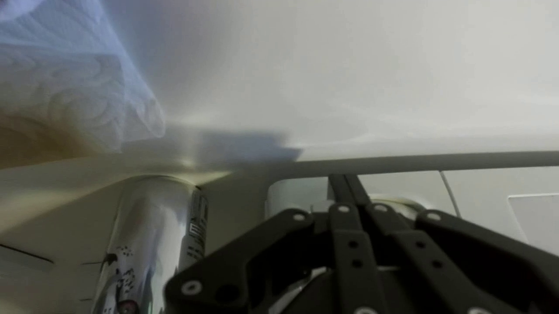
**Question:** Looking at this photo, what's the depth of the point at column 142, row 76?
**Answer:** Seen from the camera, the point at column 142, row 76 lies at a depth of 14.0 cm.

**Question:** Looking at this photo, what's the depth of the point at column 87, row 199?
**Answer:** Seen from the camera, the point at column 87, row 199 lies at a depth of 21.7 cm.

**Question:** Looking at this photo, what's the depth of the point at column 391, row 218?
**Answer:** Seen from the camera, the point at column 391, row 218 lies at a depth of 11.8 cm.

